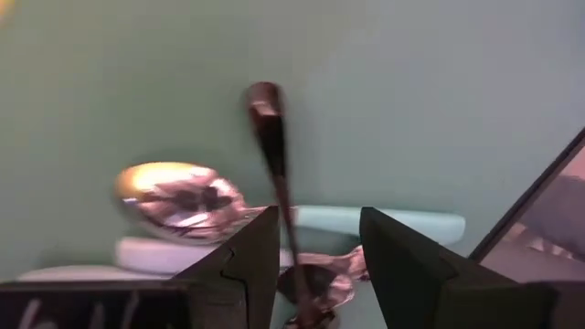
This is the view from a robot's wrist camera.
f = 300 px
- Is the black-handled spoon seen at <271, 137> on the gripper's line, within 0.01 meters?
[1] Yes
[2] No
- [2]
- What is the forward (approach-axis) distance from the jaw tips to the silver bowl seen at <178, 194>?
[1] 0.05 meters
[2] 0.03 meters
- [2]
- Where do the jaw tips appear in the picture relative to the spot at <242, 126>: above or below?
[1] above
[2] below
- [2]
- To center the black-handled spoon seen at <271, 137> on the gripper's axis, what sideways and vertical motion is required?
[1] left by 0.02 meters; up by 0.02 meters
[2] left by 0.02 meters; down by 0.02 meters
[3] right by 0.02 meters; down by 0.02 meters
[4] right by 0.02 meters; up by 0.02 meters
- [1]
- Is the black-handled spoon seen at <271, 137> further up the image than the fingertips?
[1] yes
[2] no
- [1]
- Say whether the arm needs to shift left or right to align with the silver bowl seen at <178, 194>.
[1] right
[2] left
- [2]
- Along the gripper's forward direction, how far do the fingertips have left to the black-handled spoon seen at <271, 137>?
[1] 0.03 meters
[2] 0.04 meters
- [2]
